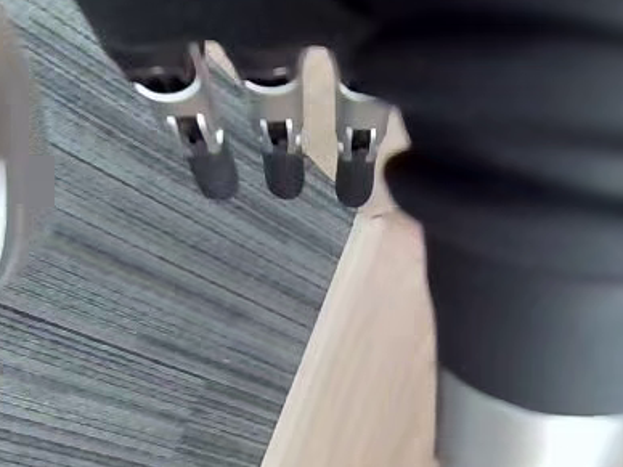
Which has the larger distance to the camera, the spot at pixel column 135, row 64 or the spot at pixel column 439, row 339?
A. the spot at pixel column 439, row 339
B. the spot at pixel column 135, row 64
B
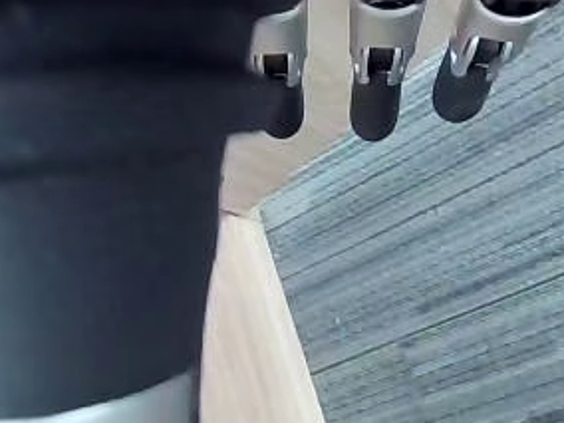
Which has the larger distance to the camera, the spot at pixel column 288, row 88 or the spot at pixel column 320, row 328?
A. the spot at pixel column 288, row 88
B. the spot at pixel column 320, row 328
B
